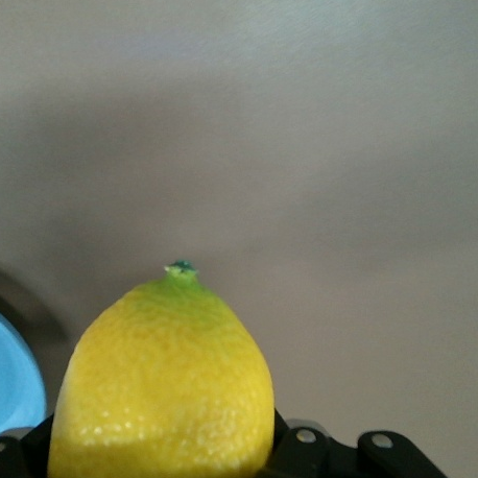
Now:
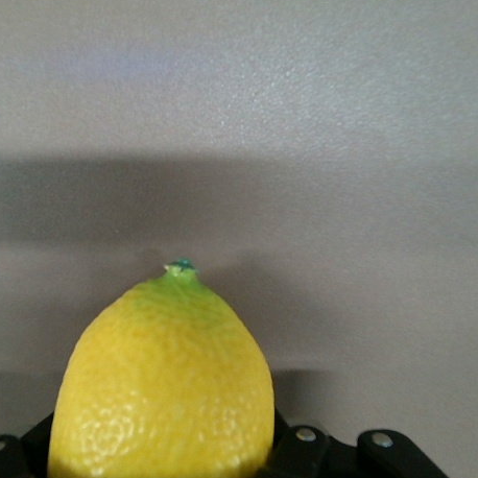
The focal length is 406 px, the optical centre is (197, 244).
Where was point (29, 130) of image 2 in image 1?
[377, 128]
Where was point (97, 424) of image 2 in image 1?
moved
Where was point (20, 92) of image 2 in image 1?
[372, 109]
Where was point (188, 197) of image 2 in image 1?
[461, 144]
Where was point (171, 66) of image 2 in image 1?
[455, 76]
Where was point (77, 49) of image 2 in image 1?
[404, 79]
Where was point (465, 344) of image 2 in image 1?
out of view
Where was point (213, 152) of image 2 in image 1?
[475, 117]
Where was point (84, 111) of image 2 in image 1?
[406, 111]
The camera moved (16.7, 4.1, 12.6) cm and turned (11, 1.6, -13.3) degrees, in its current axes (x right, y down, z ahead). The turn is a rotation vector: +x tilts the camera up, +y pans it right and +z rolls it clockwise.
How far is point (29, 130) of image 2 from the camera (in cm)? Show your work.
Match in image 1: (377, 128)
Lens distortion: small
With the camera's turn undone = (377, 128) rotated by (-11, -1.6, 13.3) degrees = (371, 250)
Parallax in x = 371 - 29 = 342 px
Pixels from centre = 371 - 197 = 174 px
Depth = (focal length * move right - pixels from centre * move ahead) / parallax = (406 * 16.7 - 174 * 12.6) / 342 = (6780.2 - 2192.4) / 342 = 4587.8 / 342 = 13.4 cm
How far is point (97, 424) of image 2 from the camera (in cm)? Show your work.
Match in image 1: it moved, so can't triangulate
Depth: about 9.5 cm
